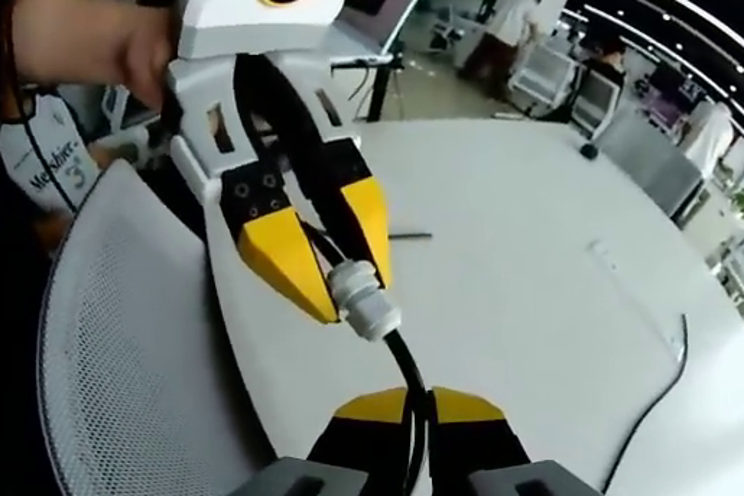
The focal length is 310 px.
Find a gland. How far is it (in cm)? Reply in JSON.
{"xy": [364, 295], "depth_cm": 11.3}
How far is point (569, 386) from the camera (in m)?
0.306
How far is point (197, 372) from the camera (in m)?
0.217
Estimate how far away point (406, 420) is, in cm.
7.9
